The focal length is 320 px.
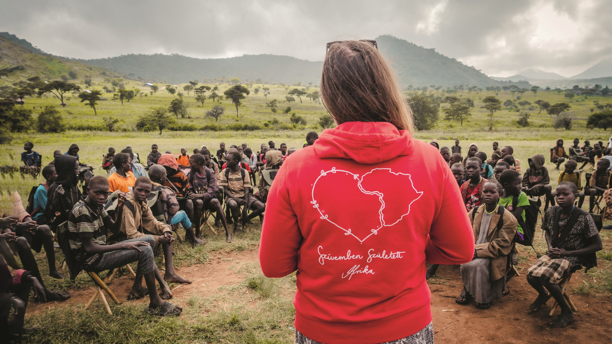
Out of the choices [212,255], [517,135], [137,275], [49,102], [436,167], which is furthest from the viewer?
[49,102]

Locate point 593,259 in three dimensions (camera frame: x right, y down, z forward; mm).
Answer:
(3215, 976, 3531)

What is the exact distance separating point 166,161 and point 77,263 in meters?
2.97

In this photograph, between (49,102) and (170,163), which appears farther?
(49,102)

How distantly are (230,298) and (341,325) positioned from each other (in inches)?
135

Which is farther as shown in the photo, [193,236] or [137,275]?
[193,236]

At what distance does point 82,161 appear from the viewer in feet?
55.5

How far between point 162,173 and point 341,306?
4.92 metres

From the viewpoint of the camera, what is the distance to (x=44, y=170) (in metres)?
4.96

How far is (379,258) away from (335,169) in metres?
0.35

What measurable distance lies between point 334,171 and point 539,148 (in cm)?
2645

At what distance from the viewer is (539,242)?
235 inches

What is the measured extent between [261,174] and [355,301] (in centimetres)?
615

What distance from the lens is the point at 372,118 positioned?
3.97ft

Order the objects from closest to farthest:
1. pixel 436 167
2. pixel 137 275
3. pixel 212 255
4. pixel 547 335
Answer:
pixel 436 167 → pixel 547 335 → pixel 137 275 → pixel 212 255

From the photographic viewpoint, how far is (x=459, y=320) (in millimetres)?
3627

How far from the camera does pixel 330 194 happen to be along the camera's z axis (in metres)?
1.08

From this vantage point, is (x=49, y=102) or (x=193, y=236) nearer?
(x=193, y=236)

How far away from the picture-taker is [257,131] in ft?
139

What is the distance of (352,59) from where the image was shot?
3.90ft

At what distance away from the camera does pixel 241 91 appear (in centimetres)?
6153

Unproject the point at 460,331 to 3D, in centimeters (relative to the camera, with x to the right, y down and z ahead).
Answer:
(167, 173, 341)

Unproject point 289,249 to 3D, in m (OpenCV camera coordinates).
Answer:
(-0.06, 0.30, 1.22)
